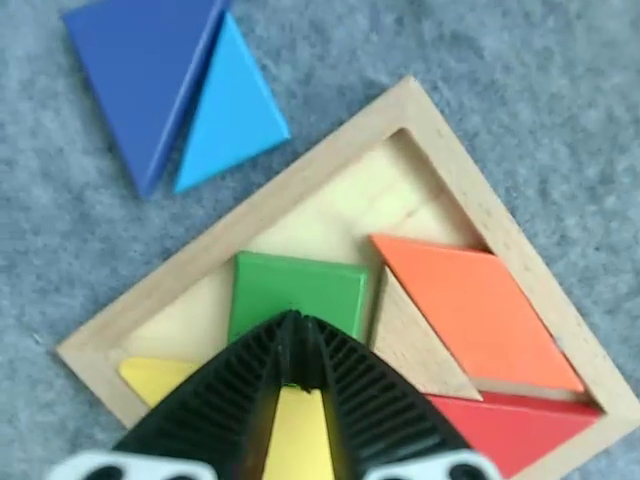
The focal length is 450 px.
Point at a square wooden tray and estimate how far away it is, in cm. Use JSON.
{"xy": [470, 190], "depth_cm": 11.8}
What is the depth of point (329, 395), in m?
0.095
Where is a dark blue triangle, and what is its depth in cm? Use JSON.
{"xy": [141, 71], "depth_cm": 11.0}
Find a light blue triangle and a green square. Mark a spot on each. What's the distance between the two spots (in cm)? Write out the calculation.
Light blue triangle: at (230, 111), depth ≈ 11.2 cm
Green square: at (300, 289), depth ≈ 11.8 cm
Gap across the image ≈ 4.8 cm
Depth gap = 11.8 - 11.2 = 0.6 cm
Total distance = √(gap across the image² + depth gap²) = √(4.8² + 0.6²) = 4.8 cm
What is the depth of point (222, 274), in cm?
12.5
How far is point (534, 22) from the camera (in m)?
0.119
